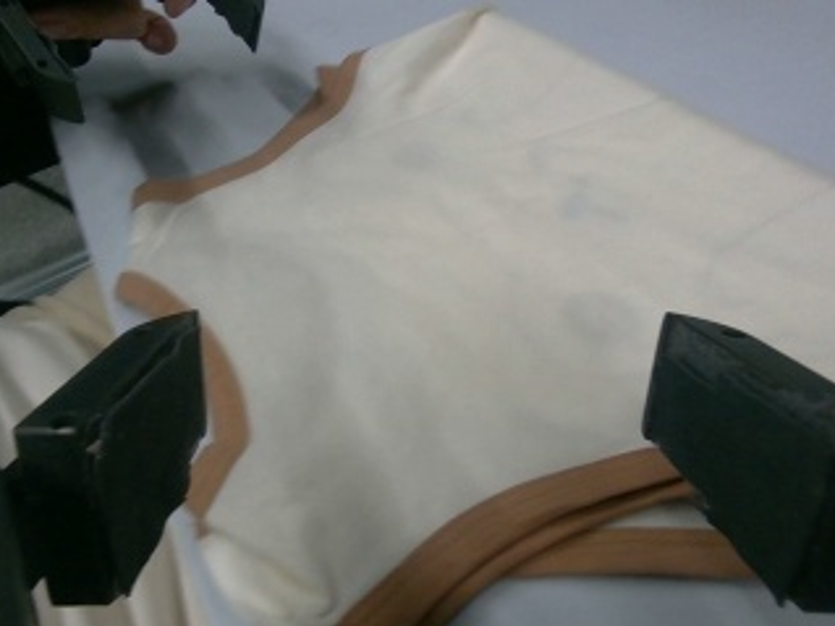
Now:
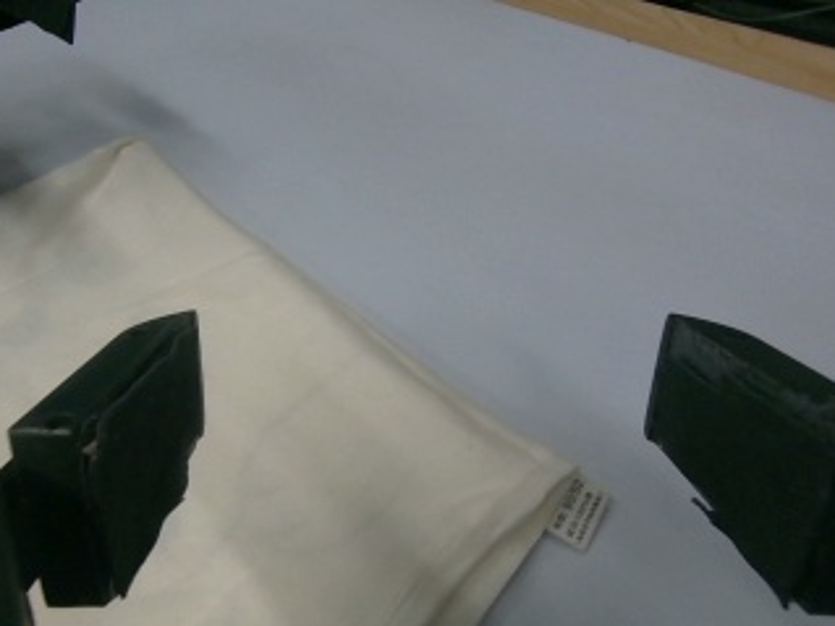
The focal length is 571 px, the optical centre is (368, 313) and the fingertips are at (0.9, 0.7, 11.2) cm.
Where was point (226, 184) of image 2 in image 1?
[609, 36]
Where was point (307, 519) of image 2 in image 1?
[796, 330]
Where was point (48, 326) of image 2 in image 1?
[444, 155]
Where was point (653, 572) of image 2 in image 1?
out of view
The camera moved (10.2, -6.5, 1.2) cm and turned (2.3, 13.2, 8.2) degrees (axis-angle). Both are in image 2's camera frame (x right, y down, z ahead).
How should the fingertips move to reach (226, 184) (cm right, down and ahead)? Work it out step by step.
Match in image 1: (609, 36)
Lens distortion: small
Corrected for the turn = (609, 36) rotated by (-2.3, -13.2, -8.2) degrees = (427, 59)
Parallax in x = 427 - 226 = 201 px
Pixels from centre = 427 - 368 = 59 px
Depth = (focal length · move right - pixels from centre · move ahead) / parallax = (571 · 10.2 - 59 · 1.2) / 201 = (5824.2 - 70.8) / 201 = 5753.4 / 201 = 28.6 cm
Right of the camera = (x - centre x) · depth / focal length = (226 - 368) · 28.6 / 571 = -7.1 cm
Down from the camera = (y - centre y) · depth / focal length = (184 - 313) · 28.6 / 571 = -6.5 cm
Offset = (right, down, depth) - fingertips = (-7.1, -6.5, 28.6) - (0.9, 0.7, 11.2) = (-8.0, -7.2, 17.4) cm
Between the fingers? no
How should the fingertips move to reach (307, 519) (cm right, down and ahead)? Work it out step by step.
Match in image 1: (796, 330)
Lens distortion: small
Corrected for the turn = (796, 330) rotated by (-2.3, -13.2, -8.2) degrees = (618, 305)
Parallax in x = 618 - 307 = 311 px
Pixels from centre = 618 - 368 = 250 px
Depth = (focal length · move right - pixels from centre · move ahead) / parallax = (571 · 10.2 - 250 · 1.2) / 311 = (5824.2 - 300) / 311 = 5524.2 / 311 = 17.8 cm
Right of the camera = (x - centre x) · depth / focal length = (307 - 368) · 17.8 / 571 = -1.9 cm
Down from the camera = (y - centre y) · depth / focal length = (519 - 313) · 17.8 / 571 = 6.4 cm
Offset = (right, down, depth) - fingertips = (-1.9, 6.4, 17.8) - (0.9, 0.7, 11.2) = (-2.8, 5.7, 6.6) cm
Between the fingers? no
